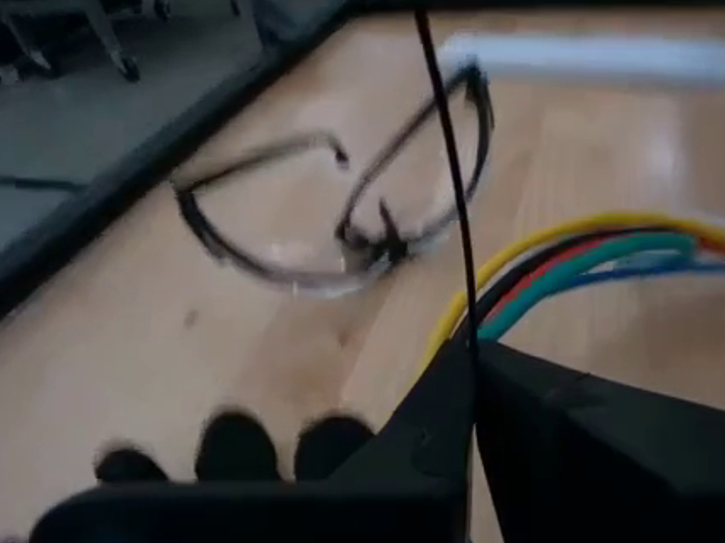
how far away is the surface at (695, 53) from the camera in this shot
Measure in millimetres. I'd estimate 350 millimetres.
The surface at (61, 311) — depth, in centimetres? The depth is 27 centimetres.
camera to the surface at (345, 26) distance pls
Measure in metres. That's 0.53 metres.
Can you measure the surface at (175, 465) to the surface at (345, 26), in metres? Best guess: 0.46 metres.
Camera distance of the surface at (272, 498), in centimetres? Depth: 4 centimetres.
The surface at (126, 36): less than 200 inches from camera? yes
